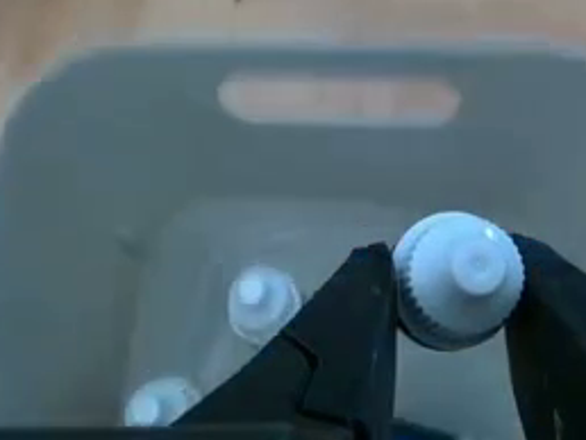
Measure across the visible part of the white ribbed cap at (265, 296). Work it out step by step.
Physical size ≈ 2.0 cm
Opposite edges: (234, 328), (287, 275)
Size in pixels = √((287 − 234)² + (328 − 275)²) = 75 px
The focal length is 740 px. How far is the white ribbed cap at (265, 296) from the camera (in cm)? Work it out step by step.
Depth = focal length × physical size / size in pixels = 740 × 2.0 / 75 = 19.7 cm
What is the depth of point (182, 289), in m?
0.210
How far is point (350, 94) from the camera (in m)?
0.239
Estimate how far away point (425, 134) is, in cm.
19.1
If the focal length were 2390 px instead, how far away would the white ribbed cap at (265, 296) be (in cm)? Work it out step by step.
Depth = focal length × physical size / size in pixels = 2390 × 2.0 / 75 = 63.7 cm
